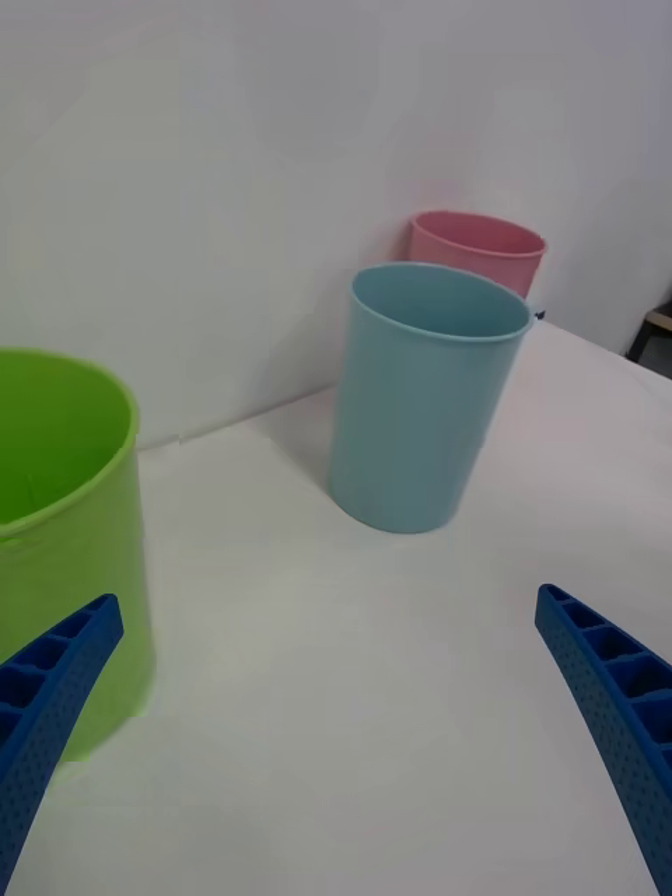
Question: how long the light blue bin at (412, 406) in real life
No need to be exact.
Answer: 27 cm

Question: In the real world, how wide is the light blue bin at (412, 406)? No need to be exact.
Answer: 14 cm

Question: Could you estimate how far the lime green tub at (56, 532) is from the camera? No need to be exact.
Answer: 24 cm

